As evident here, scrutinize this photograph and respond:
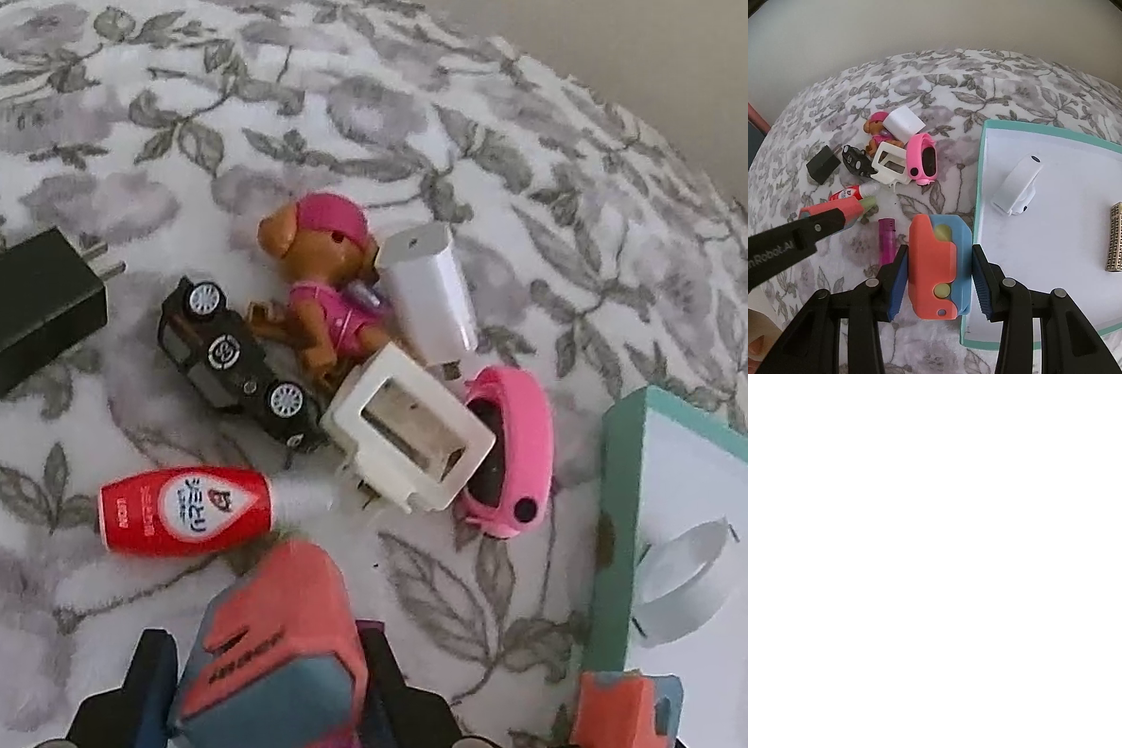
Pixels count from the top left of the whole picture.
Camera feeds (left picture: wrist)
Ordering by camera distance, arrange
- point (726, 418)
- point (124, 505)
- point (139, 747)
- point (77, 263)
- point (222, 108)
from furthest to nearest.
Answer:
point (726, 418) > point (222, 108) > point (77, 263) > point (124, 505) > point (139, 747)

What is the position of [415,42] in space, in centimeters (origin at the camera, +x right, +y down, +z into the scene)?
(4.0, -23.4, 36.2)

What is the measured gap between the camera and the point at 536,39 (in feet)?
1.375

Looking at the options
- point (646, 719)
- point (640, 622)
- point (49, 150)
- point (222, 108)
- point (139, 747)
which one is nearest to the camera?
point (139, 747)

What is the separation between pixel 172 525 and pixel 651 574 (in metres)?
0.188

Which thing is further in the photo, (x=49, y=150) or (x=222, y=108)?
(x=222, y=108)

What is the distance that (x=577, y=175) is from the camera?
34.3 cm

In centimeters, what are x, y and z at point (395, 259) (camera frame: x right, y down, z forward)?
(0.8, -4.0, 20.2)

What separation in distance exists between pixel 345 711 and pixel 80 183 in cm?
23.5

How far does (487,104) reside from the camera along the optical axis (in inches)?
13.70

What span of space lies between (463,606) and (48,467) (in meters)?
0.155

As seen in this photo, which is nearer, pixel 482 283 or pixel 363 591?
pixel 363 591

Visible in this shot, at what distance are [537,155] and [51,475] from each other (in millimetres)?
295

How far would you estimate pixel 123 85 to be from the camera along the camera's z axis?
0.248 m

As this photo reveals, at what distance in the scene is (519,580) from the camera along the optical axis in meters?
0.210

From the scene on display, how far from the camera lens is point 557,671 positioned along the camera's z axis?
199 millimetres

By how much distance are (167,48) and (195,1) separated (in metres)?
0.073

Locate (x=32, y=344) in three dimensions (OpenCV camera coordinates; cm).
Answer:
(-11.1, -1.4, 17.0)

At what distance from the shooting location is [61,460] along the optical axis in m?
0.173

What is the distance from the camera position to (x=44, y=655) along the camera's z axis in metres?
0.143

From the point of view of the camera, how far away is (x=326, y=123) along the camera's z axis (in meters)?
0.284

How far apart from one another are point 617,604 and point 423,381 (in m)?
0.111

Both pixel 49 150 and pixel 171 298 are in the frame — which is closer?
pixel 171 298
